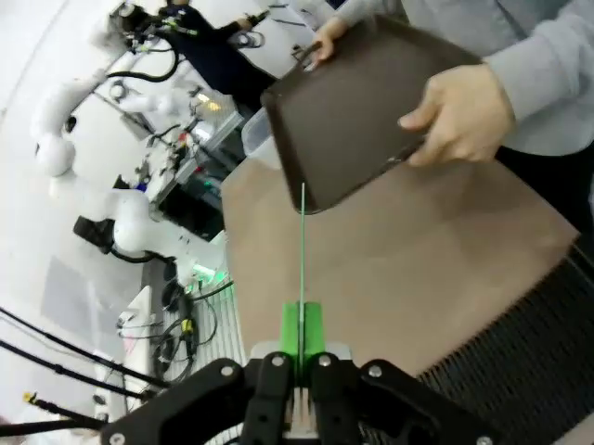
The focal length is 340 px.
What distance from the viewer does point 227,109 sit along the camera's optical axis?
77.57 inches

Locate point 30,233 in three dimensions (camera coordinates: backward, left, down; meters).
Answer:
(-2.422, 2.510, 0.035)

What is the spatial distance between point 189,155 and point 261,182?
1221 mm

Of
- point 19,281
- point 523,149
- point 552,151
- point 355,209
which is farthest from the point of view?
point 19,281

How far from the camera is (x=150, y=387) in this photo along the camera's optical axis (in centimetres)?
102.3

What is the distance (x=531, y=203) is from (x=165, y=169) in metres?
2.105

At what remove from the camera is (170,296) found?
1.249 m

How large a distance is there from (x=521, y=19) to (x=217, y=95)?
2421mm

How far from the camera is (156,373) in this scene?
1.027 meters

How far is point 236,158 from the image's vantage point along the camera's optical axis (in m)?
2.491

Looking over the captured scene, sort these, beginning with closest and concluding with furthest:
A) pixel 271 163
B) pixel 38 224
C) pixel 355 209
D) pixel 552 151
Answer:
pixel 552 151, pixel 355 209, pixel 271 163, pixel 38 224

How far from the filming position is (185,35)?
148.9 centimetres

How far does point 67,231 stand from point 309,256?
3.139 meters

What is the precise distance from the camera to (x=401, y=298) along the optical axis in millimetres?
485

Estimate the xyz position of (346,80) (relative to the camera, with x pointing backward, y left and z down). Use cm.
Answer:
(-50.1, -8.1, -24.3)

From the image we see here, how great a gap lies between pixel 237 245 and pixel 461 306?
1.980ft

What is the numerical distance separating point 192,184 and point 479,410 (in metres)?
2.105

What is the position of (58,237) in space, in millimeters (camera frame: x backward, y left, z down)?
(-2661, 2311, 81)

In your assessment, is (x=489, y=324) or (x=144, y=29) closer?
(x=489, y=324)

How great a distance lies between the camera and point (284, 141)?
1.668 ft

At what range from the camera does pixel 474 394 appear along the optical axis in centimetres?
32.4

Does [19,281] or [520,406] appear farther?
[19,281]

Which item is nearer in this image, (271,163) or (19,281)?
(271,163)
